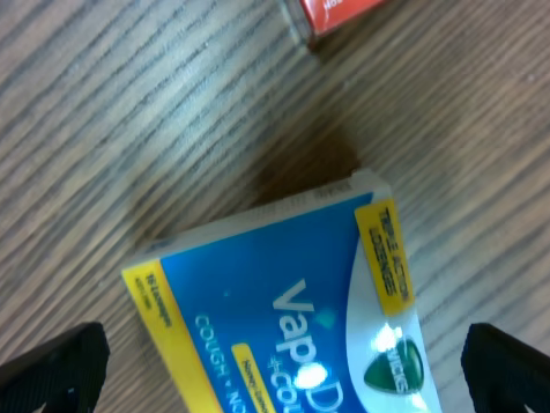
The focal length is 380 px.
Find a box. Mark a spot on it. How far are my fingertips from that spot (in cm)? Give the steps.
Where the fingertips would meet: pixel (278, 344), depth: about 9.5 cm
Box: pixel (272, 293), depth: about 10.8 cm
Ahead = object depth - fingertip depth = 10.8 - 9.5 = 1.3 cm
Right of the fingertips: about -0.2 cm
Down from the fingertips: about -1.0 cm
Distance = sqrt(ahead^2 + right^2 + down^2) = sqrt(1.3^2 + (-0.2)^2 + (-1.0)^2) = 1.7 cm
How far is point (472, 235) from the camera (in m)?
0.138
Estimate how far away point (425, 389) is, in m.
0.120
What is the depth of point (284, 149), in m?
0.128
